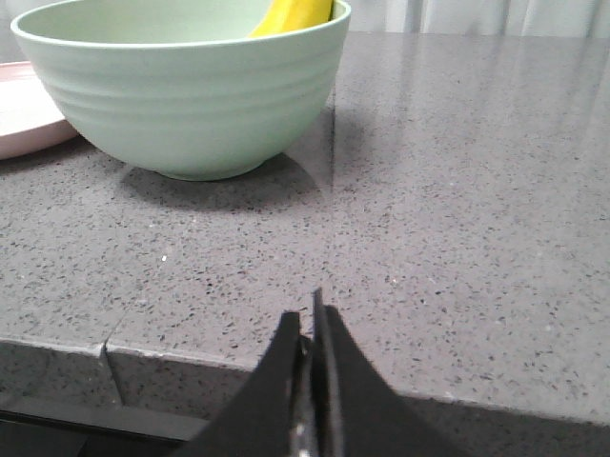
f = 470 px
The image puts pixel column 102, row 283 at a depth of 223 mm.
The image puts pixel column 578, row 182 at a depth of 303 mm.
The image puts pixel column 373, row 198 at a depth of 287 mm.
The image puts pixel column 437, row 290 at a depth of 216 mm.
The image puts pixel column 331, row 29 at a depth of 254 mm.
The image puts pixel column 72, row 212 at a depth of 276 mm.
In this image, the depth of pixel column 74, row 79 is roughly 234 mm.
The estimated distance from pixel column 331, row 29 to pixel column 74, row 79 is 134 mm.
